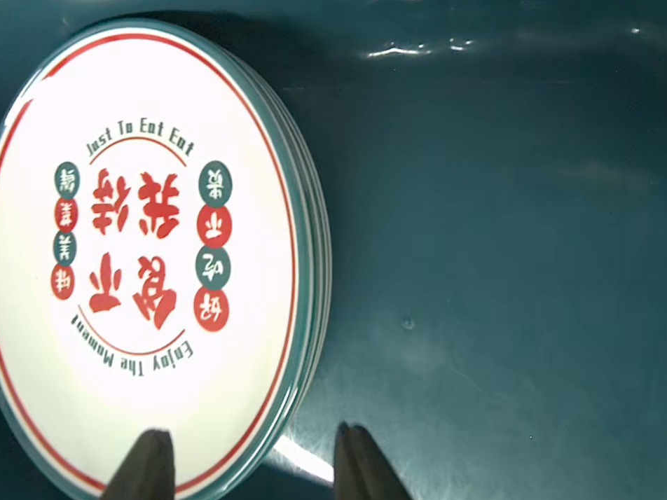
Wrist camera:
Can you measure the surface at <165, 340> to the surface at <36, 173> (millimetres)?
114 mm

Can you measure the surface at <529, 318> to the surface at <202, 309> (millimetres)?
126 mm

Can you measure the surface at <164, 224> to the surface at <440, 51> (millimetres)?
135 mm

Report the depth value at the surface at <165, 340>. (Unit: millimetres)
208 mm

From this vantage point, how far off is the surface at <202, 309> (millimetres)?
201 mm

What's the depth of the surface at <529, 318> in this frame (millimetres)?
189 mm

